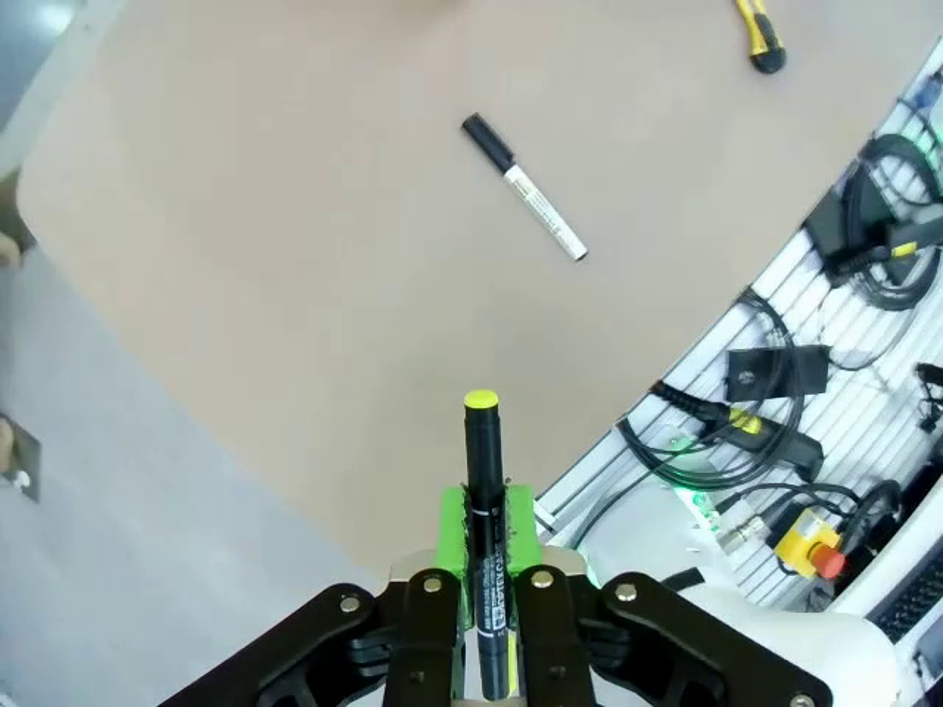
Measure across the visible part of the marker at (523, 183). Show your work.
Actual size ~ 13.9 cm
Edge pixels: (468, 117), (584, 257)
Size in pixels = sqrt((584 - 468)**2 + (257 - 117)**2) = 182 px
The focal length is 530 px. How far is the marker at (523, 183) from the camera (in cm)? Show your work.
Distance from the camera = focal length * actual size / size in pixels = 530 * 13.9 / 182 = 40.5 cm
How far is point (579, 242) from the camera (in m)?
0.399
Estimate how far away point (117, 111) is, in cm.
37.3
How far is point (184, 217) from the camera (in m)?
0.397
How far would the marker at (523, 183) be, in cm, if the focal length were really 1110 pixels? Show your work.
Distance from the camera = focal length * actual size / size in pixels = 1110 * 13.9 / 182 = 84.8 cm
